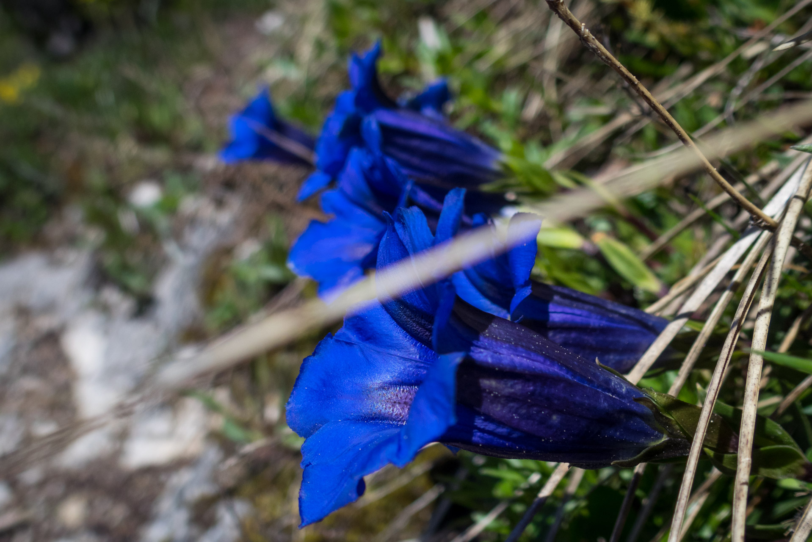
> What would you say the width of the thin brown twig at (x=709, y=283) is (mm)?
2 millimetres
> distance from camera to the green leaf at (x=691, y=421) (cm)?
9.7 centimetres
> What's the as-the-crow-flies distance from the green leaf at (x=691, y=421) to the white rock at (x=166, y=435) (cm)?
17.0 centimetres
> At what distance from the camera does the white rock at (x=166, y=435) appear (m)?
0.226 metres
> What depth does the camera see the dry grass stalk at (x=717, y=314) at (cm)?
11.0 centimetres
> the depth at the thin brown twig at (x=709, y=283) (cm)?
11.4 centimetres
